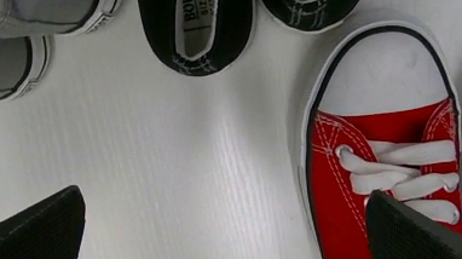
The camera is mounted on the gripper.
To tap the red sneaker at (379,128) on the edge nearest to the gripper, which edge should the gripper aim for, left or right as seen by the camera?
left
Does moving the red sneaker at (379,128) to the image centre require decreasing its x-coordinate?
yes
